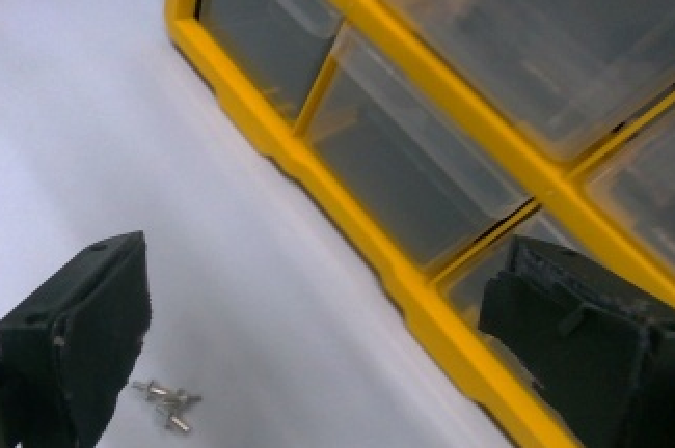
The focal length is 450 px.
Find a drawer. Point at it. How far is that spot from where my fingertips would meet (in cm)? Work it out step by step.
Where the fingertips would meet: at (313, 262), depth ≈ 11.2 cm
Drawer: at (414, 169), depth ≈ 23.0 cm
Ahead = object depth - fingertip depth = 23.0 - 11.2 = 11.8 cm
Right of the fingertips ≈ 6.1 cm
Down from the fingertips ≈ -4.0 cm
Distance = √(ahead² + right² + down²) = √(11.8² + 6.1² + (-4.0)²) = 13.9 cm
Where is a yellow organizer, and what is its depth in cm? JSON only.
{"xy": [433, 287], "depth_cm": 24.7}
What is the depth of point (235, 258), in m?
0.254
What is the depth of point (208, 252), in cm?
25.1
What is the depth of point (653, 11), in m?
0.138
